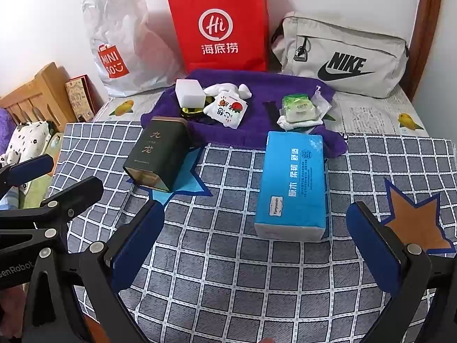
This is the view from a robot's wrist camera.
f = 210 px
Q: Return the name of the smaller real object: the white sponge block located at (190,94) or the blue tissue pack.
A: the white sponge block
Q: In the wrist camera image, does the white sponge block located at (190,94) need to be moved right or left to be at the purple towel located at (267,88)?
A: right
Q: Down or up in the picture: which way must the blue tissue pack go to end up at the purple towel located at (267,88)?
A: up
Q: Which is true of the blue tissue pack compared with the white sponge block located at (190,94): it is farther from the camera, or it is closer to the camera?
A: closer
